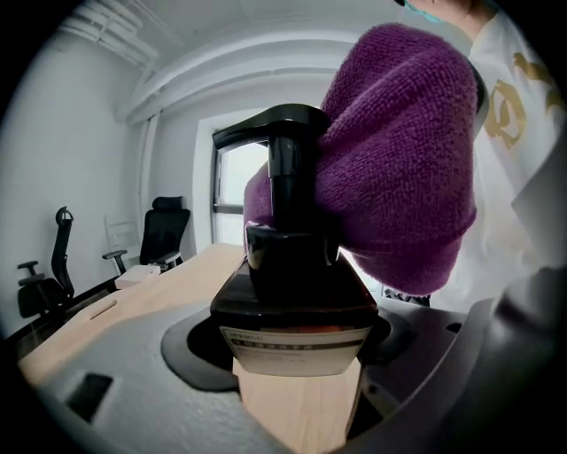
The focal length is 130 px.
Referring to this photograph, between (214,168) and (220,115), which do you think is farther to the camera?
(214,168)

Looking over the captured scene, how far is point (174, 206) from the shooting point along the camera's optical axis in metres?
1.070

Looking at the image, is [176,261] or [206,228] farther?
[206,228]

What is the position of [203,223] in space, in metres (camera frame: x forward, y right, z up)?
(1.275, -0.904, 0.052)

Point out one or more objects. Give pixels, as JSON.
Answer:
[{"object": "purple cloth", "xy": [400, 160]}, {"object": "dark soap dispenser", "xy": [291, 305]}]

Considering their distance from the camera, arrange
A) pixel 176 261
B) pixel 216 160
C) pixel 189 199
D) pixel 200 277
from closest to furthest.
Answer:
pixel 200 277 < pixel 176 261 < pixel 189 199 < pixel 216 160

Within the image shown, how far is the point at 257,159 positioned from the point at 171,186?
38.56 inches

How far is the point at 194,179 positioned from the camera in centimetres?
108.6

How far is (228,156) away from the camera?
51.45 inches

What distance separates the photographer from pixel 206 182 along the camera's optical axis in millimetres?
1249

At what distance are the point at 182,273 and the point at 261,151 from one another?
127.9 cm

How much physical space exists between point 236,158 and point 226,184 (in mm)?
316

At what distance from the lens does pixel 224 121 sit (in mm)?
1027

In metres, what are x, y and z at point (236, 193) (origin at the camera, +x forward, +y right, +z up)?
(1.391, -0.580, 0.376)

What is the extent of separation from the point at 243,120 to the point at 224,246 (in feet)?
3.909

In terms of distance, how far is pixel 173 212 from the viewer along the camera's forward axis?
1.048 meters

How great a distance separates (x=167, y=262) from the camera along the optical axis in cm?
64.4

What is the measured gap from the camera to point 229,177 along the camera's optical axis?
136.0 centimetres
